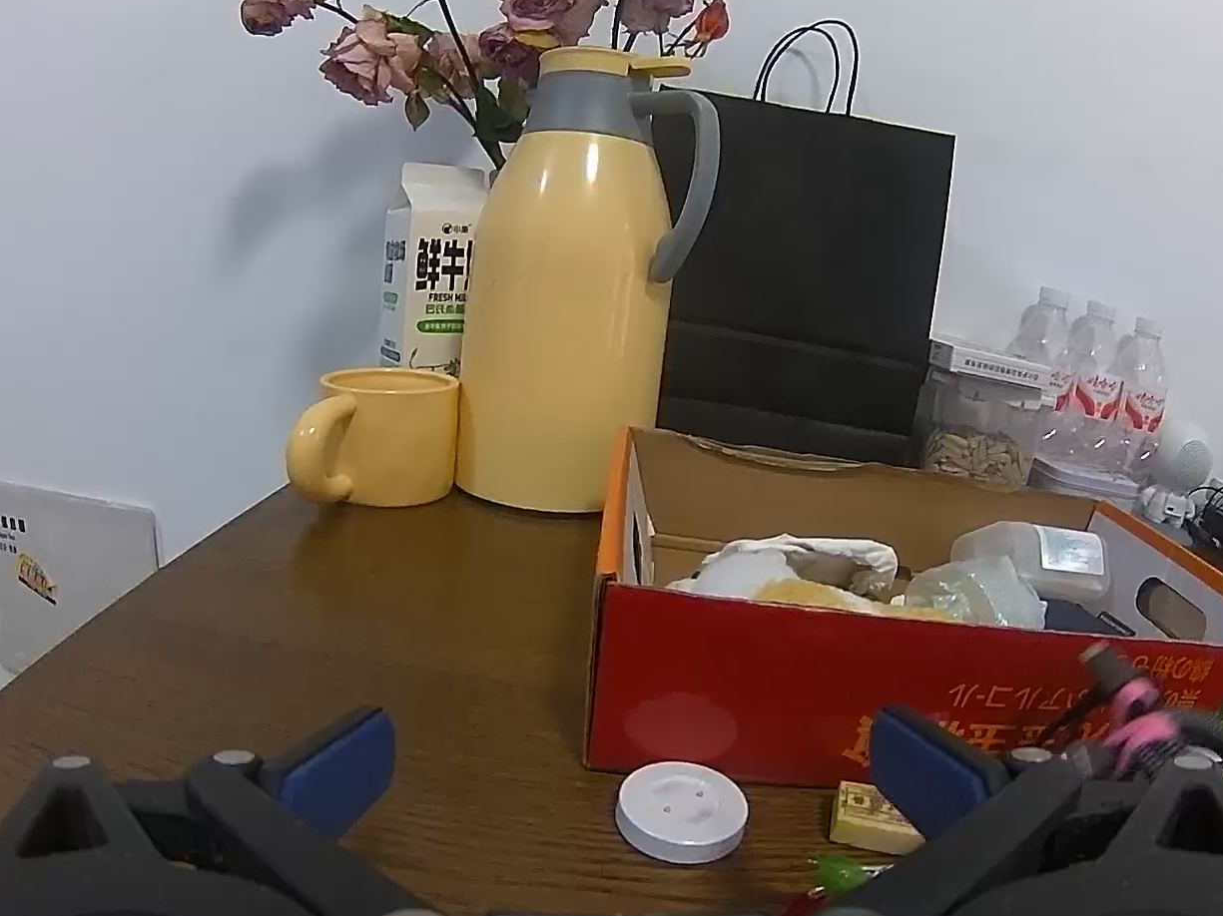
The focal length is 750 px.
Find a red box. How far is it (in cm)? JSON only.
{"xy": [763, 691], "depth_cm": 22.9}
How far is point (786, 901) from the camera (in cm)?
19.5
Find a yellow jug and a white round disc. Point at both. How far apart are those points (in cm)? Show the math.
Yellow jug: pixel (579, 250), depth ≈ 43.8 cm
White round disc: pixel (679, 813), depth ≈ 21.6 cm
Gap in the image plane ≈ 26.2 cm
Depth gap = 43.8 - 21.6 = 22.2 cm
Straight-line distance = sqrt(gap in the image plane^2 + depth gap^2) = sqrt(26.2^2 + 22.2^2) = 34.3 cm
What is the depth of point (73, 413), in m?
0.760
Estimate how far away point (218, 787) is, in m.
0.081
